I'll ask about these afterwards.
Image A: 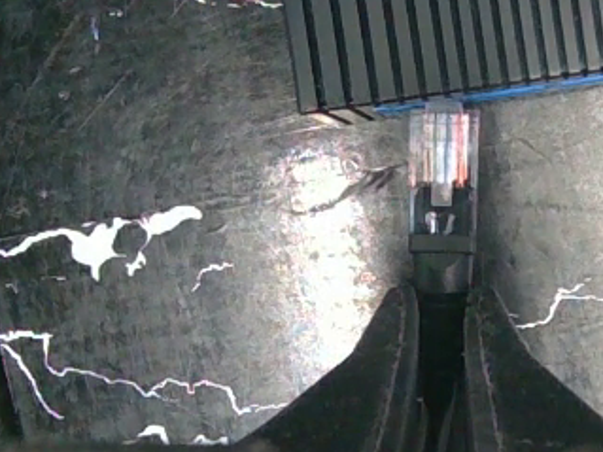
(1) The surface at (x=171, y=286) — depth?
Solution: 0.164 m
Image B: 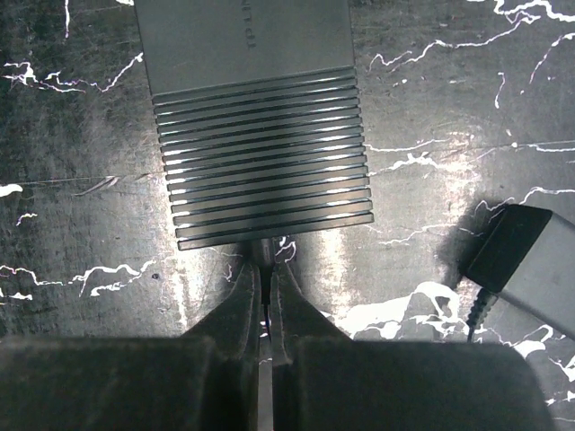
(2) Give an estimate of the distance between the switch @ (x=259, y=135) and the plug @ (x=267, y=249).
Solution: 0.049 m
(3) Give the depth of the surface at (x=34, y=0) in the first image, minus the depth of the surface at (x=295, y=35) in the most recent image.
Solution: 0.052 m
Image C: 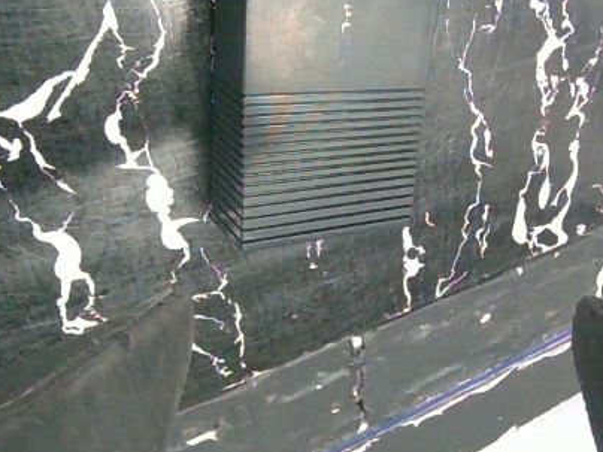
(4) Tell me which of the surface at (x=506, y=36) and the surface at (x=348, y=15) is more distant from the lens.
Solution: the surface at (x=506, y=36)
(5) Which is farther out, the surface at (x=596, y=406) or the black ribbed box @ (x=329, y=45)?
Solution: the black ribbed box @ (x=329, y=45)
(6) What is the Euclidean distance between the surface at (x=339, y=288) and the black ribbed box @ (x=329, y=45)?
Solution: 0.112 m
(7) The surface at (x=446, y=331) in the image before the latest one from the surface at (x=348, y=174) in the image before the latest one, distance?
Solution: 0.094 m
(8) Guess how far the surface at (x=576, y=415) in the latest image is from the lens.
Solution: 0.409 m
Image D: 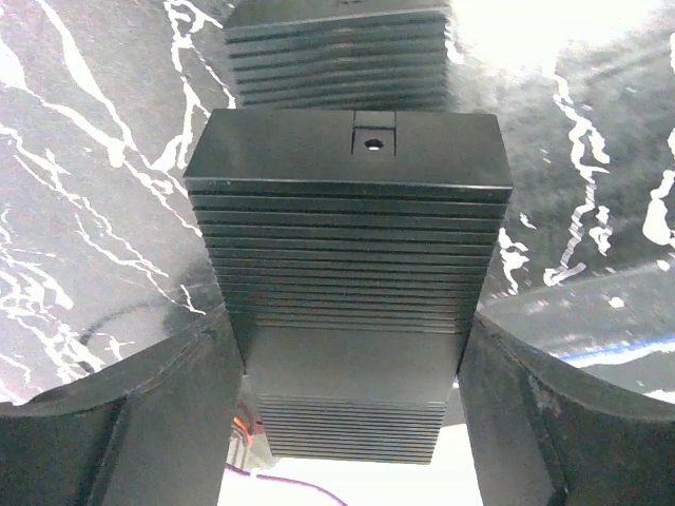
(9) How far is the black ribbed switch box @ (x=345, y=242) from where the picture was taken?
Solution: 0.099 m
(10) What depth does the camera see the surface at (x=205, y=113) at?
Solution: 0.178 m
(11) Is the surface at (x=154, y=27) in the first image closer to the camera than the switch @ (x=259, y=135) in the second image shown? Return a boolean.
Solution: false
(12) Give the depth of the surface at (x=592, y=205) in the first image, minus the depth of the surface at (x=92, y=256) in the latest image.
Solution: -0.090 m
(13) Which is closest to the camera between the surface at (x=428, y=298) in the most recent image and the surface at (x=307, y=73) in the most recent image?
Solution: the surface at (x=428, y=298) in the most recent image
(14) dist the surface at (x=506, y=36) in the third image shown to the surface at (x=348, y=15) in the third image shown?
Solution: 0.093 m
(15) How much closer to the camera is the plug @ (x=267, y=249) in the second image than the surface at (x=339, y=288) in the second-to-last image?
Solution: 0.124 m
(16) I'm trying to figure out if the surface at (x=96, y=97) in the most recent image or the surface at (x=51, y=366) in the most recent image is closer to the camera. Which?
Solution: the surface at (x=96, y=97) in the most recent image
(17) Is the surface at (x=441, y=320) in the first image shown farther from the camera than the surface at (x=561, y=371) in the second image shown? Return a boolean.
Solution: false
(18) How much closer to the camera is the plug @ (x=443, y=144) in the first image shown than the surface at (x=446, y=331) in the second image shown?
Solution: 0.032 m
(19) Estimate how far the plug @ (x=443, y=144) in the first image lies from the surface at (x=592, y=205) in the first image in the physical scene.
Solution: 0.033 m
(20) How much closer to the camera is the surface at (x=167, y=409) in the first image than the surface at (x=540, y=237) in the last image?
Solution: 0.040 m
